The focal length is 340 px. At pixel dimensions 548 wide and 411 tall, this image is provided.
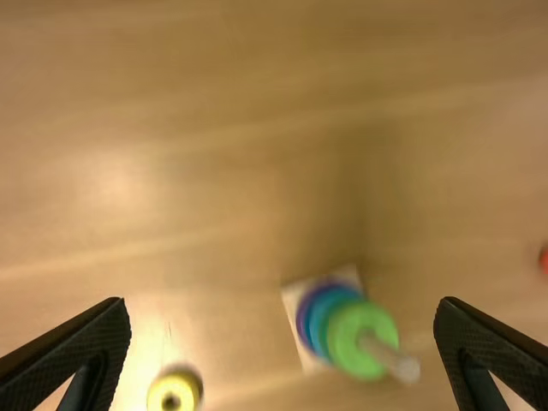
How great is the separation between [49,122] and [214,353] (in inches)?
12.21

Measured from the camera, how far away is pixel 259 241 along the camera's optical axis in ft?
1.209

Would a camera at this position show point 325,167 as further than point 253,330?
Yes

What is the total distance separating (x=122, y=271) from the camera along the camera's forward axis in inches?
13.75

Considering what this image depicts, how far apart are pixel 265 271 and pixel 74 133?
0.261 metres

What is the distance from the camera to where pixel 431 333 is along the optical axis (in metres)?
0.368

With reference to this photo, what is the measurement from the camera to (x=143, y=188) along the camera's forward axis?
1.203 feet

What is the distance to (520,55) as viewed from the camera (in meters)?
0.446

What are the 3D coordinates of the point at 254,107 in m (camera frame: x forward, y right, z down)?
(0.396, -0.026, -0.114)

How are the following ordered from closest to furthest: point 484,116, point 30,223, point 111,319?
point 111,319 → point 30,223 → point 484,116

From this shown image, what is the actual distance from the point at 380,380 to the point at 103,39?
49.8 centimetres

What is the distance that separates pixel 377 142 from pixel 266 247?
0.182 metres

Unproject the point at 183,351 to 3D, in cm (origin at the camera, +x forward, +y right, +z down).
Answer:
(34.1, -9.5, 15.1)

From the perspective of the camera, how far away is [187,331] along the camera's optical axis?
345 mm

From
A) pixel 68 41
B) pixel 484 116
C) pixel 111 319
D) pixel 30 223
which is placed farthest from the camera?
pixel 484 116

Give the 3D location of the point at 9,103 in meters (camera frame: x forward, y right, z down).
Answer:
(0.369, -0.297, -0.112)

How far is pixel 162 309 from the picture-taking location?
1.136 ft

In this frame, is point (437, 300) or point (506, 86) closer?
point (437, 300)

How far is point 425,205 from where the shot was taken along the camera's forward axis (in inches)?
15.51

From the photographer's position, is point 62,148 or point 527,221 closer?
point 62,148

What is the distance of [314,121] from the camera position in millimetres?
400

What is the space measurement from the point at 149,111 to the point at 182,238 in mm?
151

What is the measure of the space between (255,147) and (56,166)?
8.62 inches
